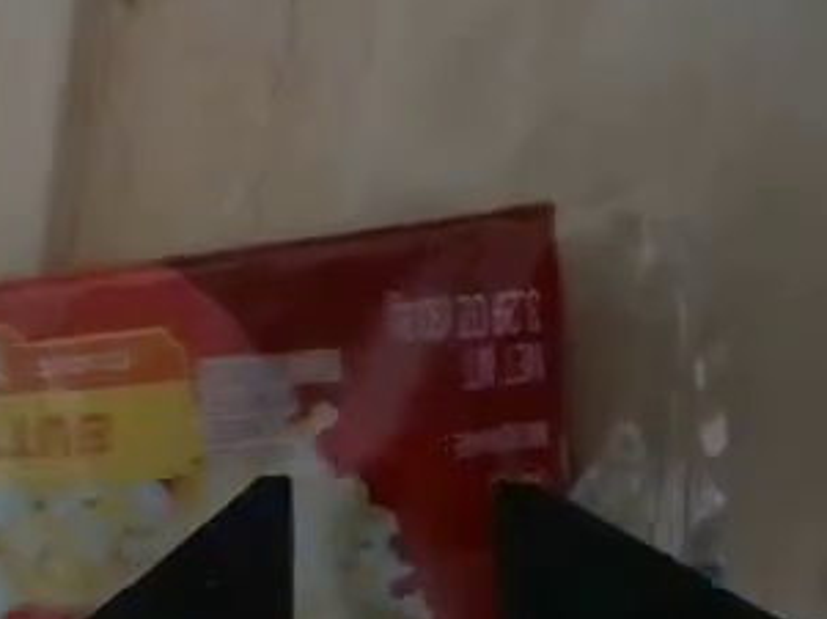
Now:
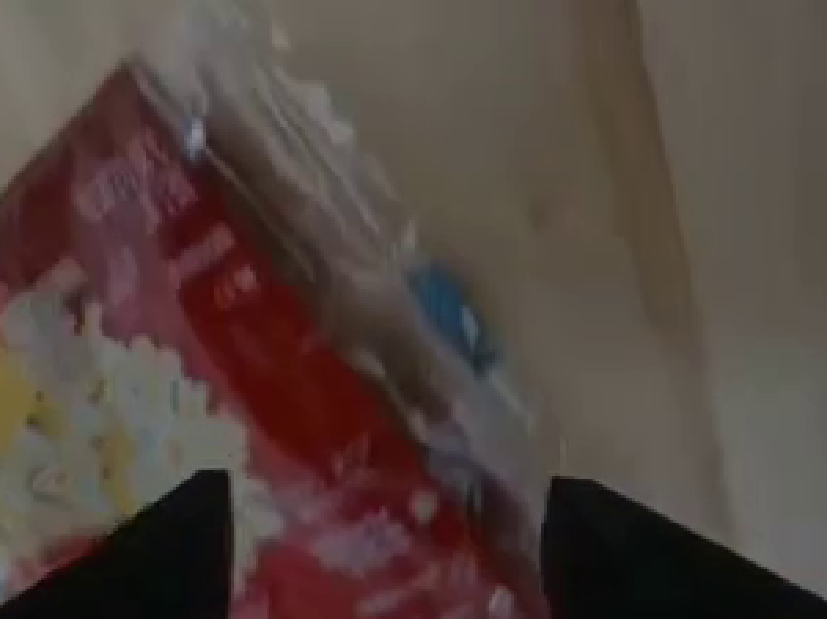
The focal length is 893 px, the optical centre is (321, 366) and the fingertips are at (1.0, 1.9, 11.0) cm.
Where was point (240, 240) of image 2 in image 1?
[552, 447]
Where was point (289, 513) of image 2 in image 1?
out of view
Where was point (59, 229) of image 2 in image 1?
[350, 321]
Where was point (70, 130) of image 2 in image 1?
[429, 231]
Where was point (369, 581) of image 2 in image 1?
out of view
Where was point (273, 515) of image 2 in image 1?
out of view
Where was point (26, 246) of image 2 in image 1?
[295, 313]
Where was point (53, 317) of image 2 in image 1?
[274, 397]
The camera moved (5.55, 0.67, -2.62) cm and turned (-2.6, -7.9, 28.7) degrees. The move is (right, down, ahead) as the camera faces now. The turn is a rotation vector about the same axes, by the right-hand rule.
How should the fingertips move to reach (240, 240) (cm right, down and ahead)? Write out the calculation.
In image 1: (552, 447)
Lens distortion: small
Without the rotation = (552, 447) rotated by (2.6, 7.9, -28.7) degrees = (685, 253)
Shift in x = 685 - 240 = 445 px
Pixels from centre = 685 - 321 = 364 px
Depth = (focal length * move right - pixels from centre * move ahead) / shift = (893 * 5.55 - 364 * (-2.62)) / 445 = (4956.15 - (-953.68)) / 445 = 5909.83 / 445 = 13.3 cm
Right of the camera = (x - centre x) * depth / focal length = (240 - 321) * 13.3 / 893 = -1.2 cm
Down from the camera = (y - centre y) * depth / focal length = (240 - 366) * 13.3 / 893 = -1.9 cm
From the fingertips = (right, down, depth) - fingertips = (-1.2, -1.9, 13.3) - (1.0, 1.9, 11.0) = (-2.2, -3.8, 2.3) cm
Between the fingers? no
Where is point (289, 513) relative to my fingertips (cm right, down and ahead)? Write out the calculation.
In image 1: out of view, so can't triangulate
Estimated depth ≈ 15.0 cm
Right of the camera = (x - centre x) * depth / focal length = (289 - 321) * 15.0 / 893 = -0.5 cm
Down from the camera = (y - centre y) * depth / focal length = (513 - 366) * 15.0 / 893 = 2.5 cm
From the fingertips = (right, down, depth) - fingertips = (-0.5, 2.5, 15.0) - (1.0, 1.9, 11.0) = (-1.5, 0.6, 4.0) cm
Between the fingers? no
